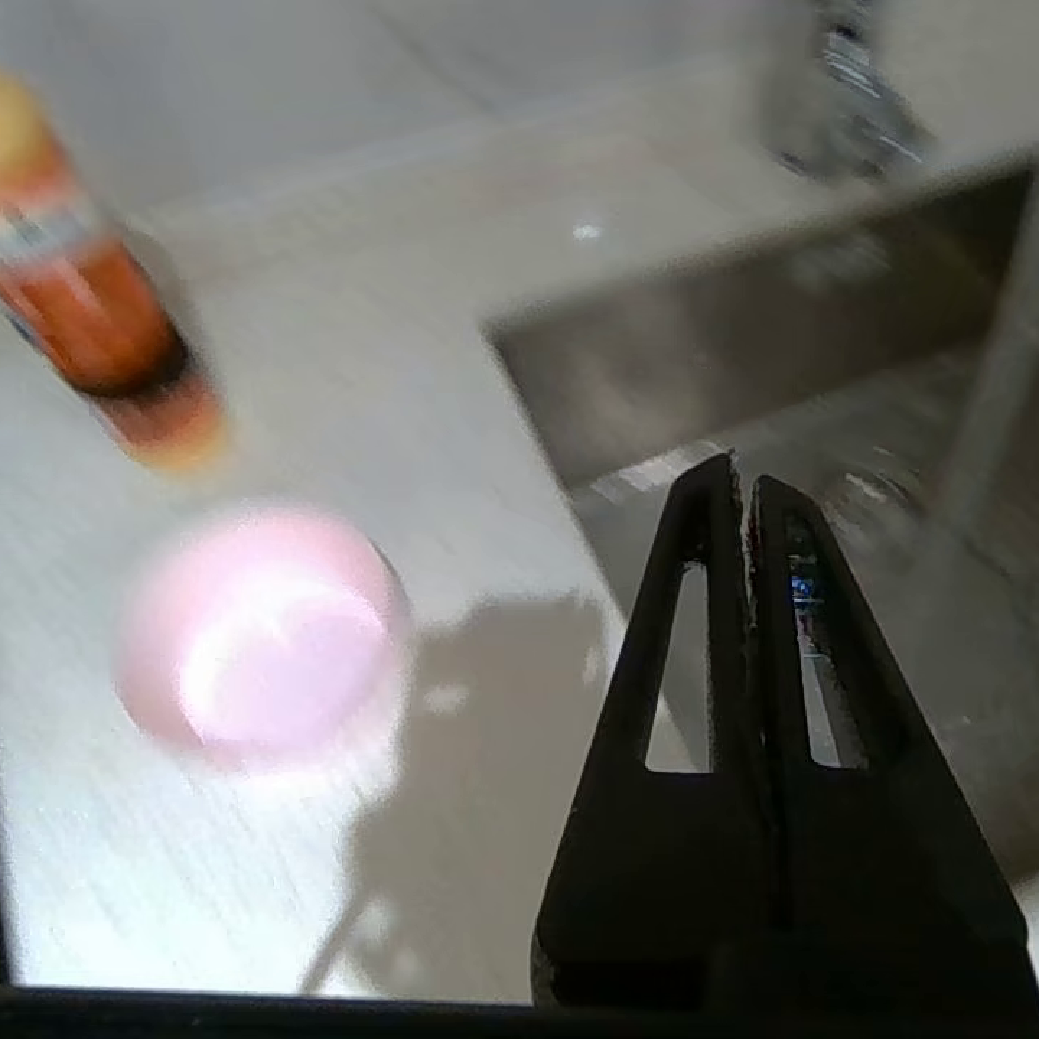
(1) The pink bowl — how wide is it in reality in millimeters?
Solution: about 124 millimeters
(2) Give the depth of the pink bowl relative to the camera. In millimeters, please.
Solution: about 459 millimeters
